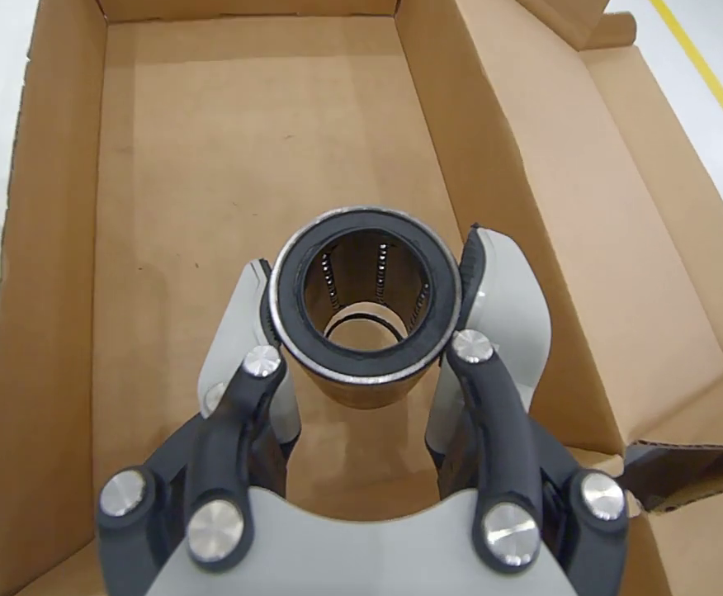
With the bearing at <297, 314> as zero, what's the depth of point <561, 12> in centimetres? Answer: The camera's distance to point <561, 12> is greater than its distance to the bearing at <297, 314> by 18.9 cm.
What's farther from the viewpoint: point <649, 12> or the cardboard box at <264, 130>? Answer: As for point <649, 12> and the cardboard box at <264, 130>, the farther away is point <649, 12>.
Where along the depth axis is point <88, 84>, counting from the camera in centimetres? Answer: The camera sees point <88, 84> at a depth of 21.8 cm.
is the camera less than 10 cm away from point <231, 219>
Write 1 for yes and 0 for no. Answer: 0
Quick one: depth of point <443, 107> in centimetres? Answer: The camera sees point <443, 107> at a depth of 23.4 cm.
From the camera, how far is point <155, 172> in centimetres? Answer: The distance from the camera to point <155, 172> is 22.5 cm.
